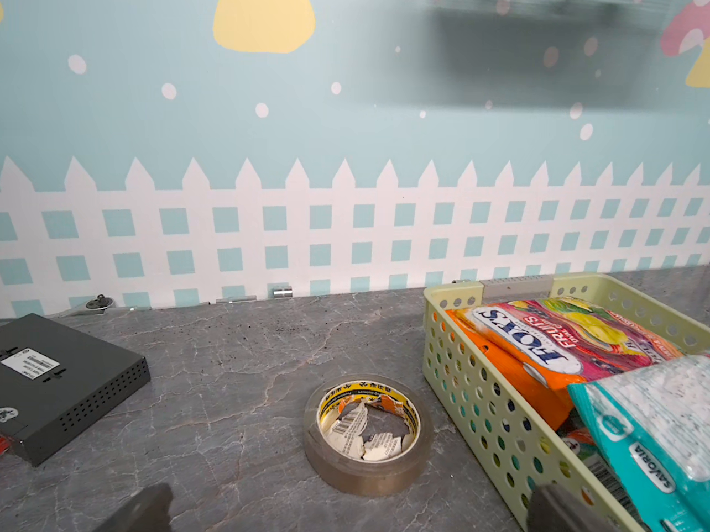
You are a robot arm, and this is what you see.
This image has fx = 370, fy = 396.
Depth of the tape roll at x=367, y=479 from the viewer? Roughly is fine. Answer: 25 centimetres
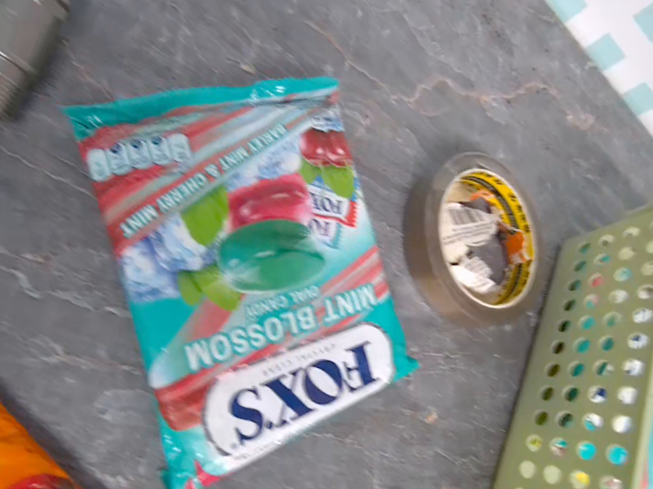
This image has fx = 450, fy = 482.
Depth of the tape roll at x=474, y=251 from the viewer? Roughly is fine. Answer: 29 centimetres
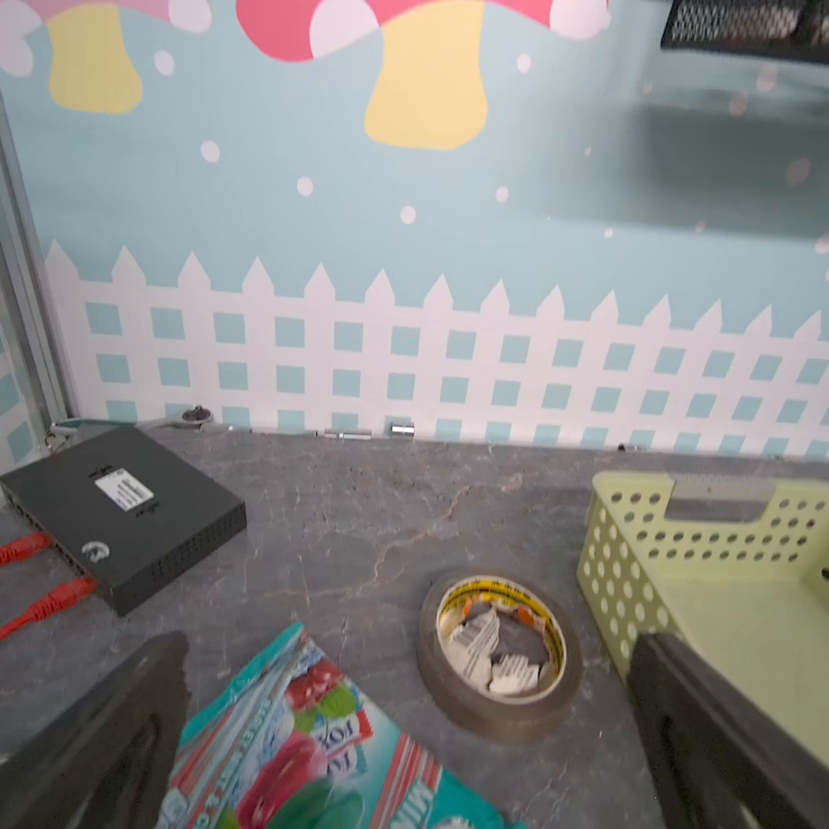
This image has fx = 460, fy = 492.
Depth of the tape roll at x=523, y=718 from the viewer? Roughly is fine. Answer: 25 centimetres
